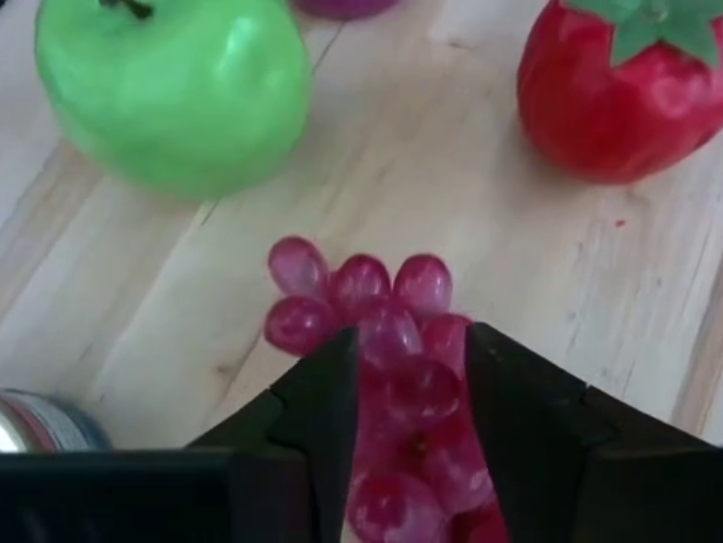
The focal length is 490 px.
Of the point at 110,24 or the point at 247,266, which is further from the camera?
the point at 247,266

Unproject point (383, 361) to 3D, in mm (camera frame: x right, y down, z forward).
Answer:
(5, 22, 122)

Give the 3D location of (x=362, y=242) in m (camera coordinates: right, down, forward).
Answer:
(0.000, -0.011, 0.178)

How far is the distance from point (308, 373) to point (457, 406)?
0.052m

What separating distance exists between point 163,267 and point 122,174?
4.4cm

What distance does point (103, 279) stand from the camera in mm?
185

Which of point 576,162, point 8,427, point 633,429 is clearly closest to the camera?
point 633,429

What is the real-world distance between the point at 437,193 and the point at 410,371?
8.2cm

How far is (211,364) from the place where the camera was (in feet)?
0.561

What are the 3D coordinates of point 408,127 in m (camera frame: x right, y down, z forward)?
(0.018, -0.056, 0.190)

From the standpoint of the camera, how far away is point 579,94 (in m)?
0.133

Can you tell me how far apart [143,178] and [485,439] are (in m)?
0.119

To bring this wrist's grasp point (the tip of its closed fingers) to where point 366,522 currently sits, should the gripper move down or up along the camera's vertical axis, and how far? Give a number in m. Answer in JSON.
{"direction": "down", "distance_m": 0.035}

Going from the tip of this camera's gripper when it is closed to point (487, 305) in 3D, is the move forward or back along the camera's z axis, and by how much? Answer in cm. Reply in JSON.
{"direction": "forward", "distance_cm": 5.8}

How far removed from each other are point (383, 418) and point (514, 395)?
50mm

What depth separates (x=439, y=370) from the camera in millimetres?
120

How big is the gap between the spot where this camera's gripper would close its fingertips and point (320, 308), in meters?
0.037

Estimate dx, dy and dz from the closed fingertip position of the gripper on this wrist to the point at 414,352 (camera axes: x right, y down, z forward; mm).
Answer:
(0, 3, 15)

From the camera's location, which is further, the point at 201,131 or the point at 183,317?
the point at 183,317

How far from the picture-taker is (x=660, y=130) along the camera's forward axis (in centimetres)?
12.7

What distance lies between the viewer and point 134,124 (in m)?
0.131

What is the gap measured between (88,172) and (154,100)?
0.296 ft

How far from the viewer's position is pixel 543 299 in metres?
0.165

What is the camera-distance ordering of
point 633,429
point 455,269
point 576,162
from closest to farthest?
point 633,429
point 576,162
point 455,269

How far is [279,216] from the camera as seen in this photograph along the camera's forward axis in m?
0.185

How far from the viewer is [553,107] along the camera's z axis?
14.3cm
